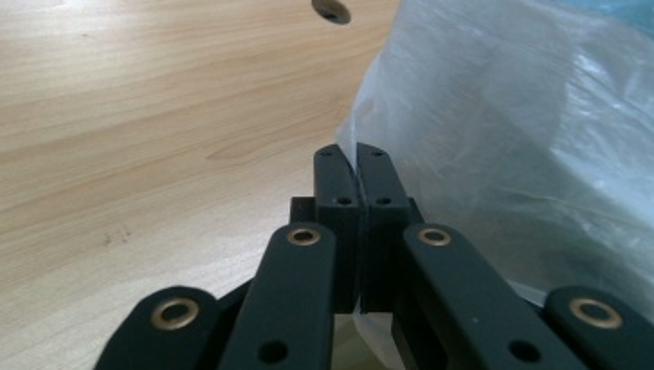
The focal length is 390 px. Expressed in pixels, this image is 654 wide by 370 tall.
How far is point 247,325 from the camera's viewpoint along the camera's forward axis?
0.180 ft

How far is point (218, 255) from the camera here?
240 mm

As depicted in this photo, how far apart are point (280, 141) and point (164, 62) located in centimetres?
10.9

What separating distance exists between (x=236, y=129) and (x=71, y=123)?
4.23 inches

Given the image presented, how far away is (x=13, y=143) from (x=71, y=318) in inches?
4.43

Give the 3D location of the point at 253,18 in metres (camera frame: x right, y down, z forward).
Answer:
(-0.071, -0.160, 0.377)

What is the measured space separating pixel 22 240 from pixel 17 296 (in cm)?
3.0

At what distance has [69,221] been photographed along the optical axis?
216 millimetres

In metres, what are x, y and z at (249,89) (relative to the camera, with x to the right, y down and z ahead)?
(-0.064, -0.079, 0.326)

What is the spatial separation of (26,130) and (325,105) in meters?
0.219

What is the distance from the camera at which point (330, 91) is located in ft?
1.197

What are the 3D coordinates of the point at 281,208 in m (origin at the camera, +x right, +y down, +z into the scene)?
(-0.032, 0.017, 0.276)

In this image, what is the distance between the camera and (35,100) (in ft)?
0.806

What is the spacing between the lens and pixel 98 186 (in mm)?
233

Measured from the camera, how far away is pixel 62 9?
29.3 centimetres

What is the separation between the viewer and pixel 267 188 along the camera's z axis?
0.918 ft

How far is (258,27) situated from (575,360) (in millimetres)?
380

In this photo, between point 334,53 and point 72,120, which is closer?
point 72,120

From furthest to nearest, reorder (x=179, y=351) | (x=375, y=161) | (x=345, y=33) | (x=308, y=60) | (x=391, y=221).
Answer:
(x=345, y=33) > (x=308, y=60) > (x=375, y=161) > (x=391, y=221) > (x=179, y=351)

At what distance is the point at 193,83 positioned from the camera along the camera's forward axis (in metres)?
0.305

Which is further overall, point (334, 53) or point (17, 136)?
point (334, 53)

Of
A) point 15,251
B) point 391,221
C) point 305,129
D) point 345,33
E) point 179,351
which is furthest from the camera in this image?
point 345,33

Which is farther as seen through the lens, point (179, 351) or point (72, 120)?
point (72, 120)
